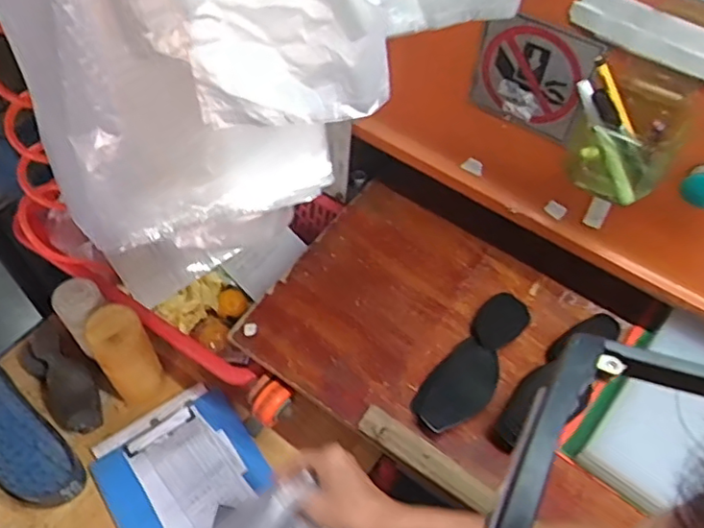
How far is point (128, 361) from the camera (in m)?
0.888
